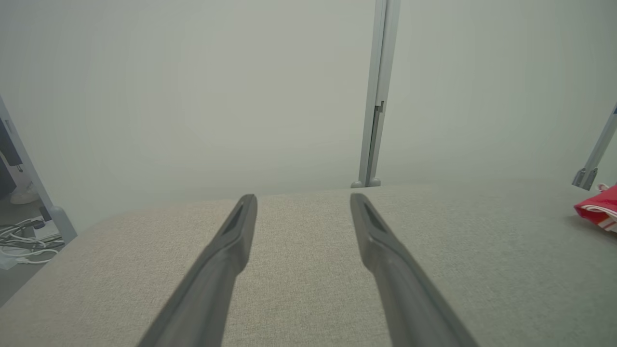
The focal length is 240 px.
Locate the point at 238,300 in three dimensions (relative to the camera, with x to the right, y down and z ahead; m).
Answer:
(-0.077, 0.128, 0.250)

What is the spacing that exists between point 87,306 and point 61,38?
0.64m

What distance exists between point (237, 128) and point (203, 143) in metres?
0.11

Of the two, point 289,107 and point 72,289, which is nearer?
point 72,289

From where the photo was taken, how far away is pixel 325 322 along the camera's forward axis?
0.755 feet

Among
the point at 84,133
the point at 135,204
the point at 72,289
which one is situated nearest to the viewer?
the point at 72,289

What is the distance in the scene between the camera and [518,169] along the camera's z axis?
913 millimetres

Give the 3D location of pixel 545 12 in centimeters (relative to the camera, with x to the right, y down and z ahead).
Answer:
(72.4, -52.2, 67.1)

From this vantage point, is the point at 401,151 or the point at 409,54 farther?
the point at 401,151

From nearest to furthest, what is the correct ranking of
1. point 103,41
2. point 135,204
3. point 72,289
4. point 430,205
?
point 72,289 → point 430,205 → point 103,41 → point 135,204

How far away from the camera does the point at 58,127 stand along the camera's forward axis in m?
0.58

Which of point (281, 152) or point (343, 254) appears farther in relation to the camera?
point (281, 152)

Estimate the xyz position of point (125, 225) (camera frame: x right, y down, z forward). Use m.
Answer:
(-0.323, 0.076, 0.400)

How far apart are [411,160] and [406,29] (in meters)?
0.41

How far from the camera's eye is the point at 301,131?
0.71 meters

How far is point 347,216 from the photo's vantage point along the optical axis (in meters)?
0.39

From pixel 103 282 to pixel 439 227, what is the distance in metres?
0.47

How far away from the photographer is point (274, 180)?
0.76m

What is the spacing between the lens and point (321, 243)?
33.1cm

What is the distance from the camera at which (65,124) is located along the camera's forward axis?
583 mm

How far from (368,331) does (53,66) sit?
85.4cm

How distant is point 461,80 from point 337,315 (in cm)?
80.9

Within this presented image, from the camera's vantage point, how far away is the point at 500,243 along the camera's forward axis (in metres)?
0.33
